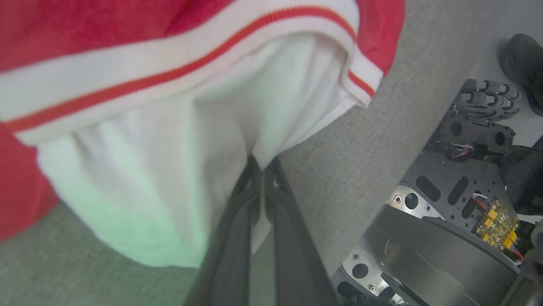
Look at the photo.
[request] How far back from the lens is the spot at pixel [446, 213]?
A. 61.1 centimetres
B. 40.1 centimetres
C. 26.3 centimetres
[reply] B.
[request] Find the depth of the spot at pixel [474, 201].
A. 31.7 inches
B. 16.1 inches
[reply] B.
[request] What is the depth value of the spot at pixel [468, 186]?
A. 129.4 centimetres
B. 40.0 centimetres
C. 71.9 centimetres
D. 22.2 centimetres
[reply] B.
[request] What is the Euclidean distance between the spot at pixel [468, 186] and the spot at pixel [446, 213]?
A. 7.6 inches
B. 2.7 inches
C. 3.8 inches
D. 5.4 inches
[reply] B.
